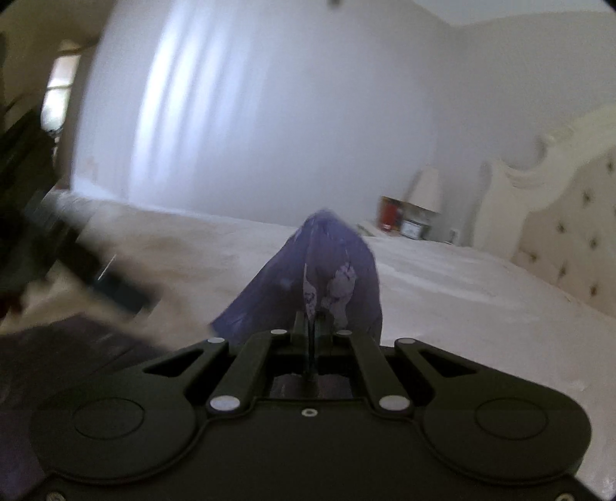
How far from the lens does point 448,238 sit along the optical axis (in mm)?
1393

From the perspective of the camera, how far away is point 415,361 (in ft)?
0.254

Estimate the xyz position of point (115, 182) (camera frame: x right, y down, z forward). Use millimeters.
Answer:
(-1124, -438, 1300)

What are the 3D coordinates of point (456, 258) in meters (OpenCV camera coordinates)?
(0.441, -0.004, 0.802)

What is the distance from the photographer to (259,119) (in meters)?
1.324

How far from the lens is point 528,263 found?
87.0 centimetres

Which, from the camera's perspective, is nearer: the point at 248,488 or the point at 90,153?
the point at 248,488

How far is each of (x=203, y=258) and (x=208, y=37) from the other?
135.2 centimetres

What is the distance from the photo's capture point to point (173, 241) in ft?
1.589

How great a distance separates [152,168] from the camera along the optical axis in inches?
51.25

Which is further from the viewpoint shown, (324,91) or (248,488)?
(324,91)

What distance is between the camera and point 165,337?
27.7cm

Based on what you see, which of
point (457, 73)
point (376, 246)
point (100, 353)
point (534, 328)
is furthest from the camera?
point (457, 73)

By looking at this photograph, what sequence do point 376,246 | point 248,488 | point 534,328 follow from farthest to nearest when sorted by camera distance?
point 376,246, point 534,328, point 248,488

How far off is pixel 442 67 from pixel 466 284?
1503 millimetres

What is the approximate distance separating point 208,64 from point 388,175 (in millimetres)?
1174

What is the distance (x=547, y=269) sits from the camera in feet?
2.571

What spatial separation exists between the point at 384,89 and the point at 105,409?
67.51 inches

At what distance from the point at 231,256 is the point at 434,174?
4.240 feet

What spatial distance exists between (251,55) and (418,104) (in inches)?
38.70

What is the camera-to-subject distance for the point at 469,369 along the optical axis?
0.230 feet

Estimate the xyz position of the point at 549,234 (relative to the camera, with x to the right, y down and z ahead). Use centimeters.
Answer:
(88.1, -9.4, 79.6)
